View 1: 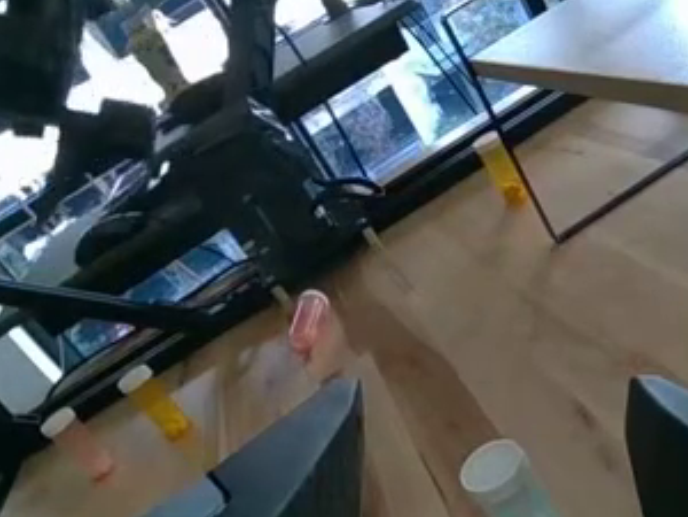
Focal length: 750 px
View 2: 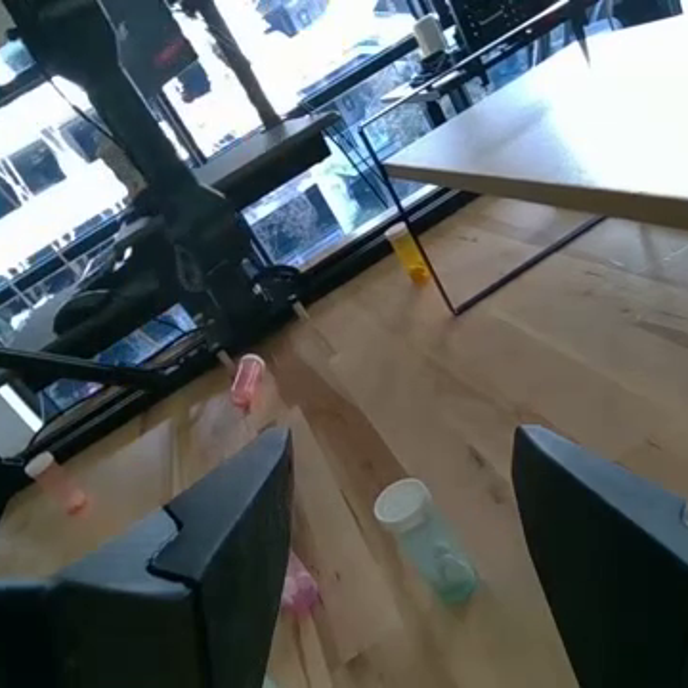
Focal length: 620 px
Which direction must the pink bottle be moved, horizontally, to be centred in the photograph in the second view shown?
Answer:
right
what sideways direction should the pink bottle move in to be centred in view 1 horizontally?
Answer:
right
